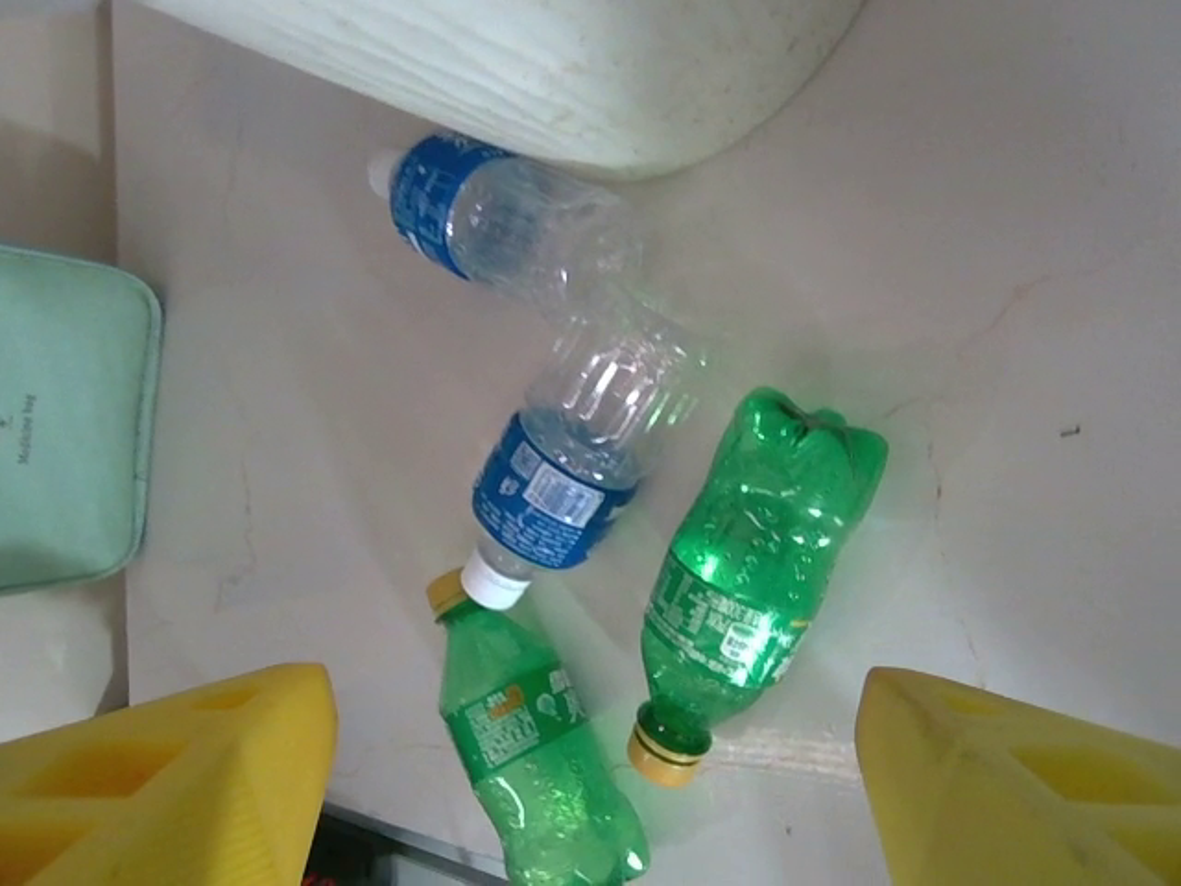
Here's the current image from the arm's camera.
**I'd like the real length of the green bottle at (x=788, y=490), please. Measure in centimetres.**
15.9 centimetres

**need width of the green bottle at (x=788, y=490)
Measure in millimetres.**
54 millimetres

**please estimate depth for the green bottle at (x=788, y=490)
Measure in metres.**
0.246 metres

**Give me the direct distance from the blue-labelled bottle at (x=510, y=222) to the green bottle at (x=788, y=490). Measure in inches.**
6.4 inches

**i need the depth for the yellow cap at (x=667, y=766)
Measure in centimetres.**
28.5 centimetres

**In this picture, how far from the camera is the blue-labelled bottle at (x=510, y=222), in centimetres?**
30.9 centimetres

